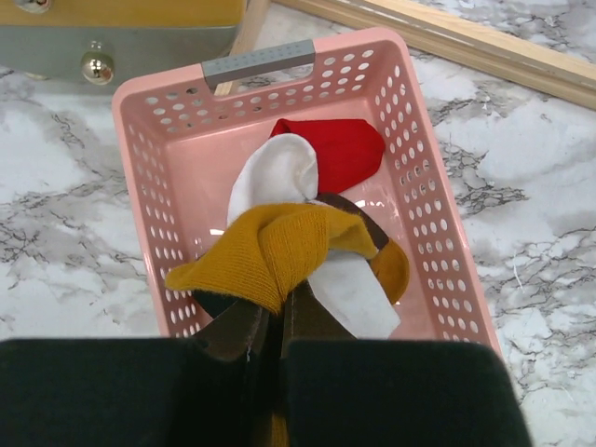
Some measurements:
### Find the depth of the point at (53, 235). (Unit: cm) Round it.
31 cm

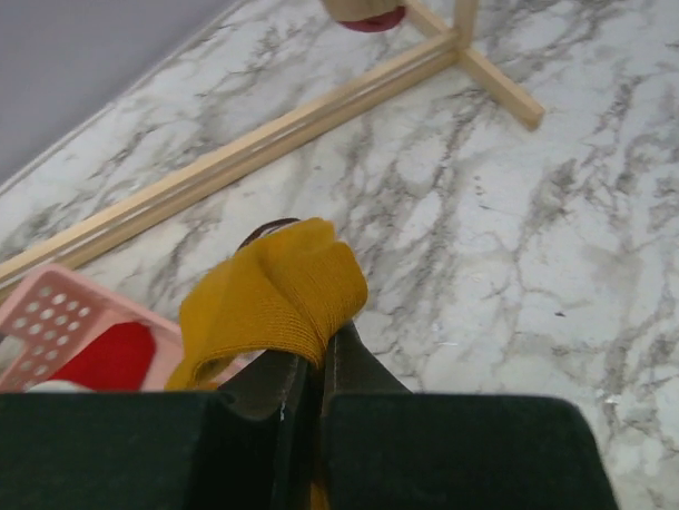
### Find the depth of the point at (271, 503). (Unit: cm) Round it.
6 cm

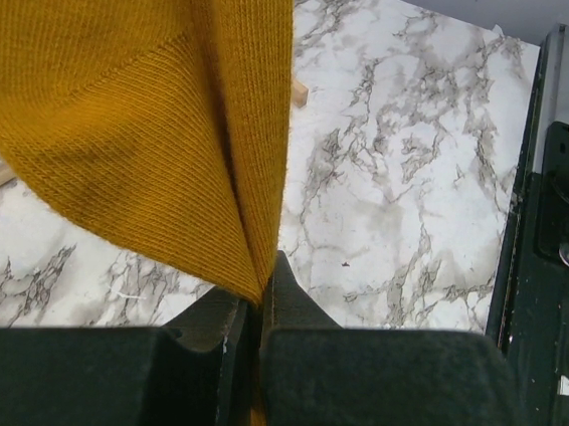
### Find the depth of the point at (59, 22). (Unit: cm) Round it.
8 cm

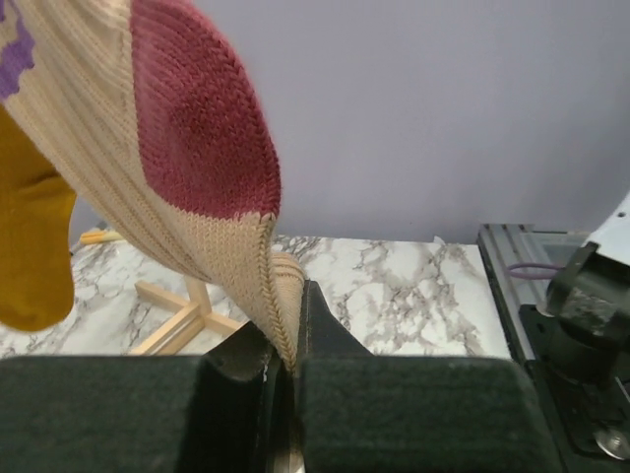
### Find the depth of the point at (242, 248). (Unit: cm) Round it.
9 cm

